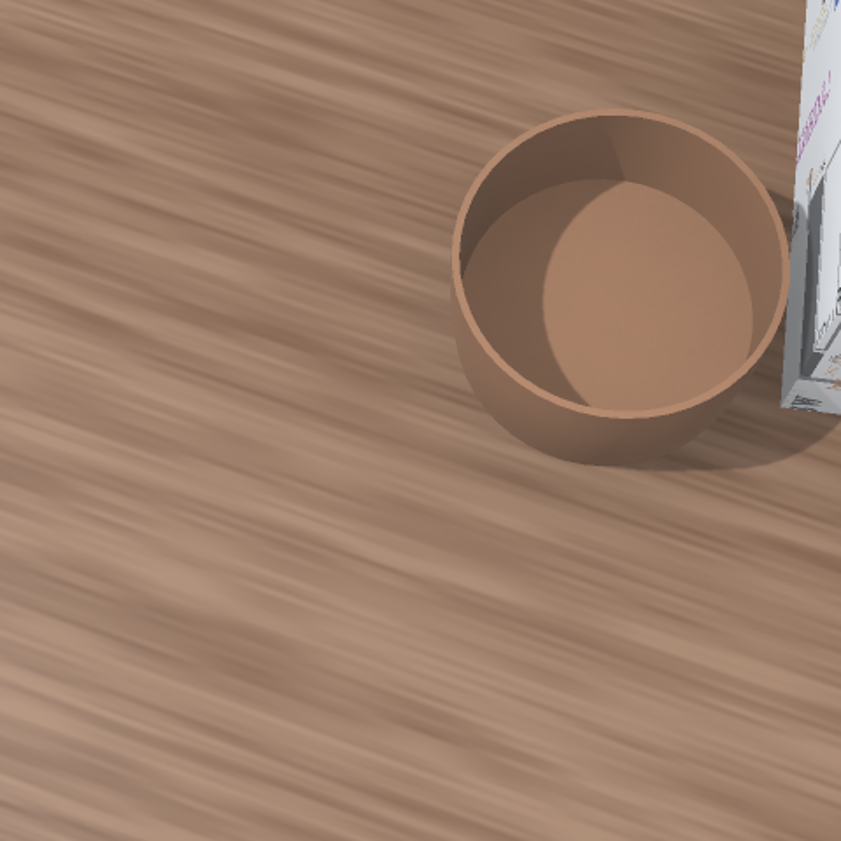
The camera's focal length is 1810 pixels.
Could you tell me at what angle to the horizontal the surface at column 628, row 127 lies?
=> 90°.
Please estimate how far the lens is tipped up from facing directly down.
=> 19°.
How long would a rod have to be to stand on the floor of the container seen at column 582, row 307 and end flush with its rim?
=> 0.7 inches.
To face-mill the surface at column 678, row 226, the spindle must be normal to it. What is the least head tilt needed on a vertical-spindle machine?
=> 0°.
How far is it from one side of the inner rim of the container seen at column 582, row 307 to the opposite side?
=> 1.7 inches.
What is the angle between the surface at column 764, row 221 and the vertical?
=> 2°.
